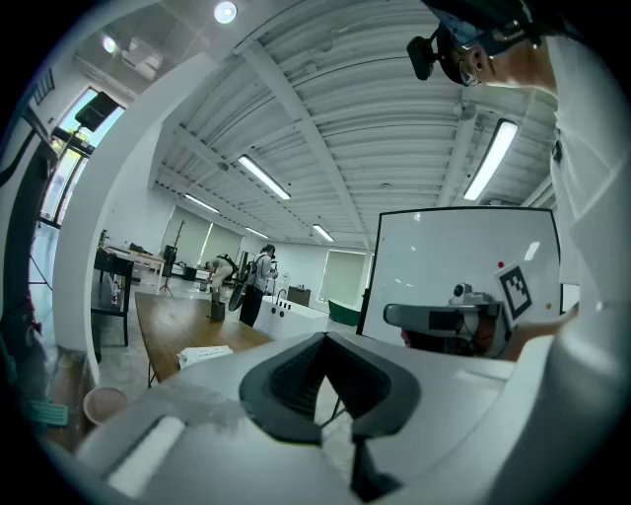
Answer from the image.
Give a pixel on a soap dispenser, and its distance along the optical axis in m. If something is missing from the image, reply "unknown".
unknown
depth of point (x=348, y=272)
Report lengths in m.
4.71
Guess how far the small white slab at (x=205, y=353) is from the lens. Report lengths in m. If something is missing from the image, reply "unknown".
0.37
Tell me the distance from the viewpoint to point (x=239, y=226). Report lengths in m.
5.35
